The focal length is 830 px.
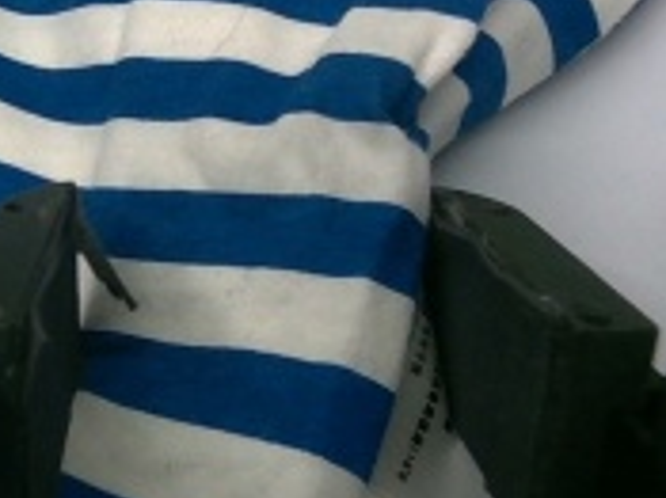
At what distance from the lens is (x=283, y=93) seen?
10.1 cm

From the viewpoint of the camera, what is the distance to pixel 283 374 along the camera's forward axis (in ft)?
0.28

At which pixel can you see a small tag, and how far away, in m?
(424,435), 0.085 m

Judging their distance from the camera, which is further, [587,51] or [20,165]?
[587,51]

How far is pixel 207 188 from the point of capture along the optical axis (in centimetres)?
9.8

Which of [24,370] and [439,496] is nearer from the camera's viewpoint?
[24,370]

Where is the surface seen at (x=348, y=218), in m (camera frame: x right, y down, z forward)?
(0.001, -0.003, 0.092)

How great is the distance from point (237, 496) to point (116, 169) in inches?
1.79

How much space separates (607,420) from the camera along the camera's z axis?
0.07 m

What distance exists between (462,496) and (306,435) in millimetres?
17

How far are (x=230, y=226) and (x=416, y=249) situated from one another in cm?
2.1

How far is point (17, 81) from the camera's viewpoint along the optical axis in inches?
4.61

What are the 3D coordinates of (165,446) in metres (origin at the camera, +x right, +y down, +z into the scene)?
(-0.018, 0.021, 0.086)

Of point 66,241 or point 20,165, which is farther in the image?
point 20,165

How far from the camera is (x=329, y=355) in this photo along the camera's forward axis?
3.40 inches

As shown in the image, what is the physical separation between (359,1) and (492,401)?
0.06 m

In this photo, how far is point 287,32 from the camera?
0.348ft

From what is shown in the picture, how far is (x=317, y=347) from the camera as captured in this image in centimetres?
8.7
